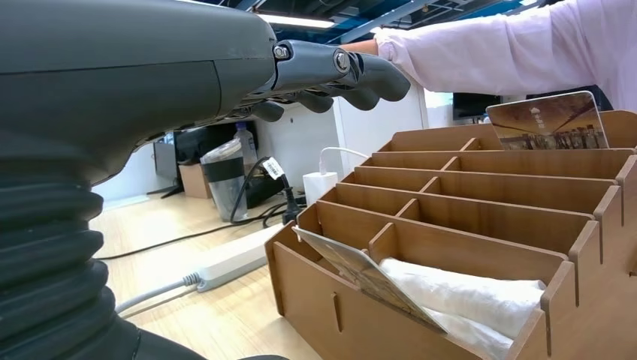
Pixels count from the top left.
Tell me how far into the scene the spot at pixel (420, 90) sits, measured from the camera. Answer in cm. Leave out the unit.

56.6

